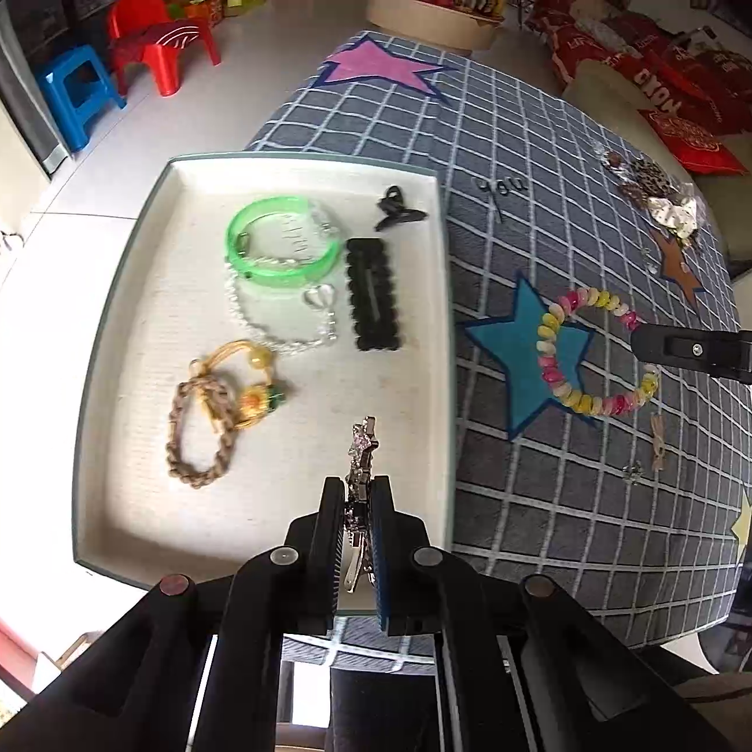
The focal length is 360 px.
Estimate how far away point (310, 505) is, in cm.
19.2
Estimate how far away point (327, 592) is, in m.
0.070
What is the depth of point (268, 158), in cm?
21.5
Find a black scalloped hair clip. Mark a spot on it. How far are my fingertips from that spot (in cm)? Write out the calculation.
Where the fingertips would meet: at (357, 488), depth: about 13.1 cm
Black scalloped hair clip: at (372, 292), depth: about 22.0 cm
Forward = object depth - fingertip depth = 22.0 - 13.1 = 8.9 cm
Right of the fingertips: about 1.0 cm
Down from the fingertips: about -10.0 cm
Straight-line distance = sqrt(forward^2 + right^2 + down^2) = sqrt(8.9^2 + 1.0^2 + (-10.0)^2) = 13.4 cm
